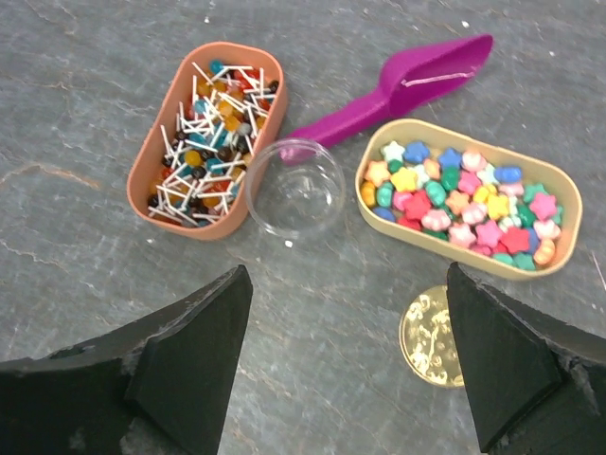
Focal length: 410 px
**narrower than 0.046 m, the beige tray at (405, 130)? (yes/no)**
No.

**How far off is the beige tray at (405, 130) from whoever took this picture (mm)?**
378 mm.

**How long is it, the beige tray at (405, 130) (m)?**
0.191 m.

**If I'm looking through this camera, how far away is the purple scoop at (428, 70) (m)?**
0.374 m.

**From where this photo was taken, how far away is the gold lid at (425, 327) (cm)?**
34.5 cm.

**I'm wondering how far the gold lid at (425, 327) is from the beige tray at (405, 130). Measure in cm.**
17.7 cm.

